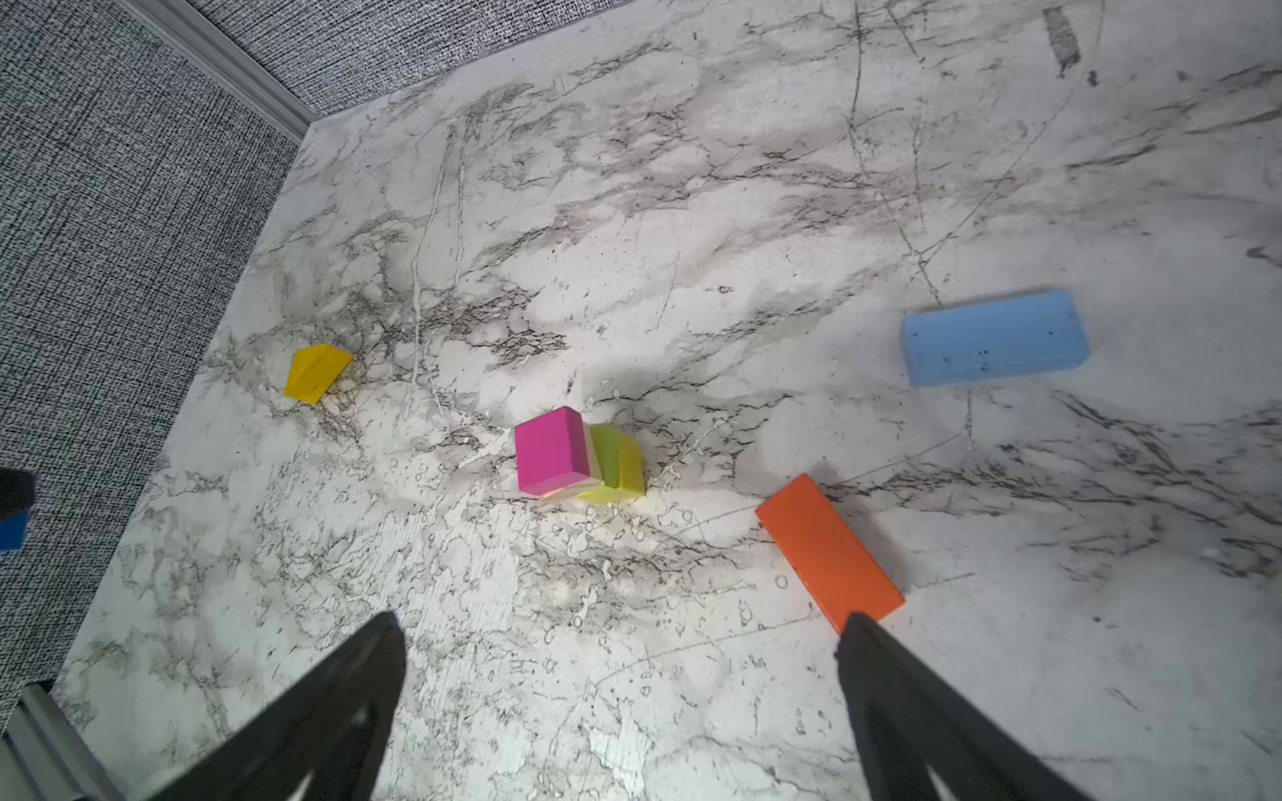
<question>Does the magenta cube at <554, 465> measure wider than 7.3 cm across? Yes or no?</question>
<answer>No.</answer>
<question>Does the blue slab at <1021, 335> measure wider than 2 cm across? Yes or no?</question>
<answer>Yes.</answer>
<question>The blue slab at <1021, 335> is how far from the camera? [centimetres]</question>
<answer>18.8 cm.</answer>
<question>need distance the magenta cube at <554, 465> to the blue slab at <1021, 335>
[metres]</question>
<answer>0.205 m.</answer>
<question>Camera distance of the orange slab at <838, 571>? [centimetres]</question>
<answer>18.9 cm.</answer>
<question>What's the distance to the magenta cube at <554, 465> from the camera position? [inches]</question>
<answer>7.7 in.</answer>
